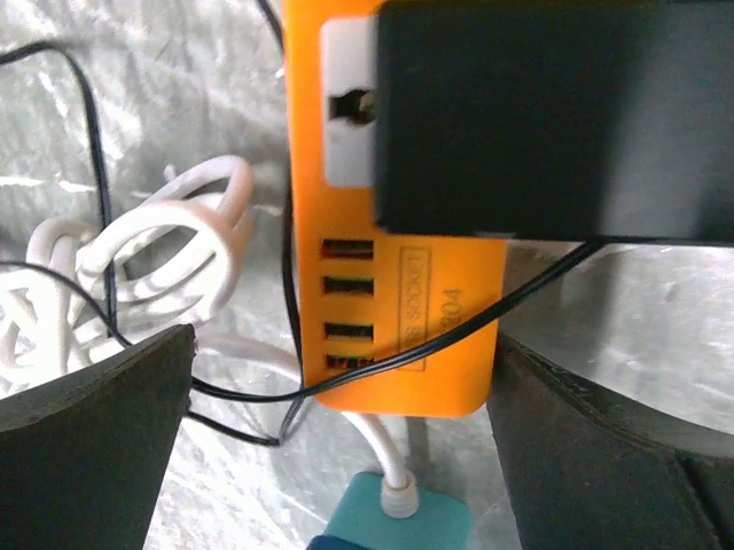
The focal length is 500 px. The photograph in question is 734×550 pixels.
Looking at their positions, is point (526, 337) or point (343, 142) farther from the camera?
point (526, 337)

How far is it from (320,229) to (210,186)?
0.235ft

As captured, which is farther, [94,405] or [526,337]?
[526,337]

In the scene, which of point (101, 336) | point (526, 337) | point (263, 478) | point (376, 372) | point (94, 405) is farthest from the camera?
point (263, 478)

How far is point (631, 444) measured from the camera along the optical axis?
0.068 metres

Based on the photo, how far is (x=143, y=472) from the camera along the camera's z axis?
11.3cm

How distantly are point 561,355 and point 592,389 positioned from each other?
5.2 centimetres

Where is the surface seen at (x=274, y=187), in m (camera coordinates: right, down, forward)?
(-0.031, -0.029, 0.165)

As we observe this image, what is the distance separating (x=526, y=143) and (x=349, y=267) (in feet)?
0.207

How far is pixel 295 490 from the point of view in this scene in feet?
0.709

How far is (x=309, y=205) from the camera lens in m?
0.115

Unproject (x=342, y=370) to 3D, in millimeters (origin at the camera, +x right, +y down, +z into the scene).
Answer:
(-6, 25, 128)

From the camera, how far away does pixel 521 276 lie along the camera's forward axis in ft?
0.466

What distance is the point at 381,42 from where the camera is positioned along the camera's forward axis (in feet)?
0.204

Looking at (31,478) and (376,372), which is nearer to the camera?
(31,478)

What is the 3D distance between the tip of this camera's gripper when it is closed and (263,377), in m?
0.064

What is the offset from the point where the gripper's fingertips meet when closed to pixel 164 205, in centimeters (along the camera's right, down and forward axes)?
(-5.3, -4.0, 0.2)

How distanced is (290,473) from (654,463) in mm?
177

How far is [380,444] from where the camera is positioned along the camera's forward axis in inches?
6.85

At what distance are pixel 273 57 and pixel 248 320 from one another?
95mm

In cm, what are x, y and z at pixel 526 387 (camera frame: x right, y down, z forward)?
(3.5, 2.5, 10.8)

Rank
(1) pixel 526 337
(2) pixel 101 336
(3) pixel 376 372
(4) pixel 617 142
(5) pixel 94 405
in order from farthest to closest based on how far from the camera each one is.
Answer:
(2) pixel 101 336 > (1) pixel 526 337 > (3) pixel 376 372 > (5) pixel 94 405 > (4) pixel 617 142

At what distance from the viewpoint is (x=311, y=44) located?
10.1cm

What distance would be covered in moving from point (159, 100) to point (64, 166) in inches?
2.51

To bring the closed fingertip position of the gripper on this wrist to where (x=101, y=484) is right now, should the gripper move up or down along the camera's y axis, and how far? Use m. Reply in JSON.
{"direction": "down", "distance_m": 0.023}

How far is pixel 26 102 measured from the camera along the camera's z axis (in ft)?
0.648

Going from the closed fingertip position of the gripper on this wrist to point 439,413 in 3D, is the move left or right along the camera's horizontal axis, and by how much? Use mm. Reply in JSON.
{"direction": "right", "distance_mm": 29}
